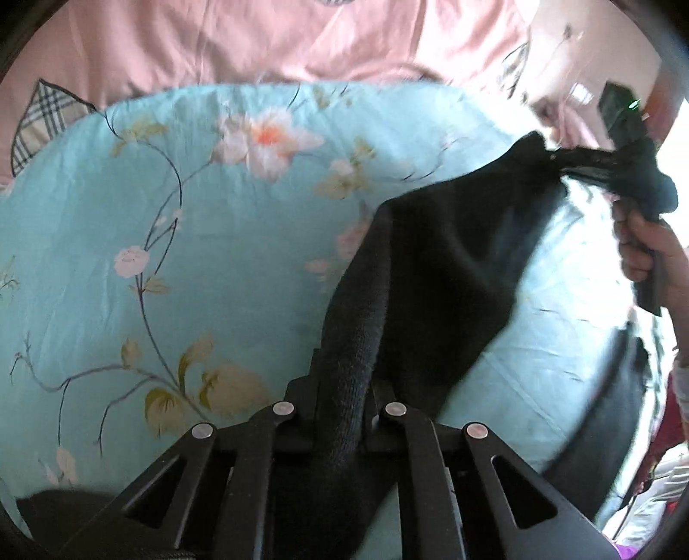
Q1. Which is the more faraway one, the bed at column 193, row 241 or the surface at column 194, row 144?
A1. The surface at column 194, row 144, I'd say.

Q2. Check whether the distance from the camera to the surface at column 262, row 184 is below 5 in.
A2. Nope.

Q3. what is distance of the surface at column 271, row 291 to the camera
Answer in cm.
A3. Around 16.9 cm.

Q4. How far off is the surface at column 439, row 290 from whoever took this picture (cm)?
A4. About 16.3 cm.

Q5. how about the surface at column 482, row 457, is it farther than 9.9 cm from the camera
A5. Nope.

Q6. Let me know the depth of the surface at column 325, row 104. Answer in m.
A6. The camera is 0.270 m from the surface at column 325, row 104.

